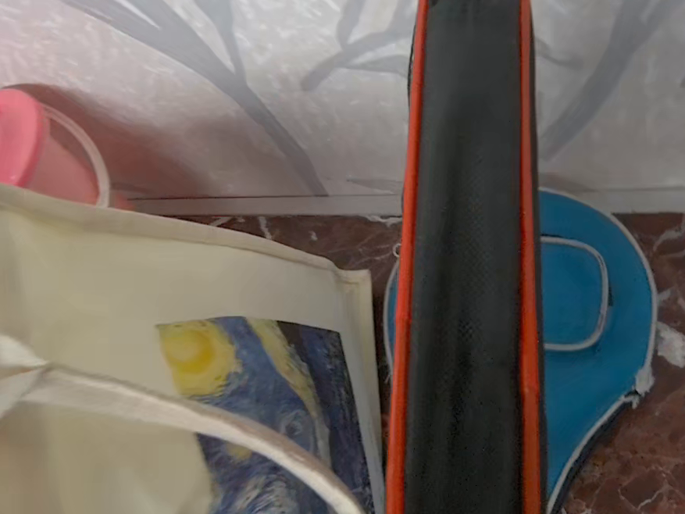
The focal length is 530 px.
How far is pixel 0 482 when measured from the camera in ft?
0.63

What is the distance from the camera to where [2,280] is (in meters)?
0.23

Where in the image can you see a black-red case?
(469, 281)

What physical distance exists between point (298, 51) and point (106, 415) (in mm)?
282

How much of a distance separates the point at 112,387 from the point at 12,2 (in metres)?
0.37

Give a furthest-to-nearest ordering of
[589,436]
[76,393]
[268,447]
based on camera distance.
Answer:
1. [589,436]
2. [268,447]
3. [76,393]

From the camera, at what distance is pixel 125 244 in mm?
283

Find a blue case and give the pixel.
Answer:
[592,296]

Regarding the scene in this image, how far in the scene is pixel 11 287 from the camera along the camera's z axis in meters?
0.23

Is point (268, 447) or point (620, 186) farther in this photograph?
point (620, 186)

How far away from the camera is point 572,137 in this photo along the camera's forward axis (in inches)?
15.57

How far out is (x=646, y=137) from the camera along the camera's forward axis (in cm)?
37.3

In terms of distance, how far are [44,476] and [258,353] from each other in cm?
11.4

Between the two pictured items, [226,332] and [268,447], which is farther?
[226,332]

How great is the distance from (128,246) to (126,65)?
25.4cm

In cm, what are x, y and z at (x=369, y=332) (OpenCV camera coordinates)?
(2.4, 5.7, 42.7)

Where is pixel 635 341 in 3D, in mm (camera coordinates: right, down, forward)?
(193, 52, 327)

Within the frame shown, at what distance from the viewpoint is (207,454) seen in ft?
0.79

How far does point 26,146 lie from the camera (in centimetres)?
46.2
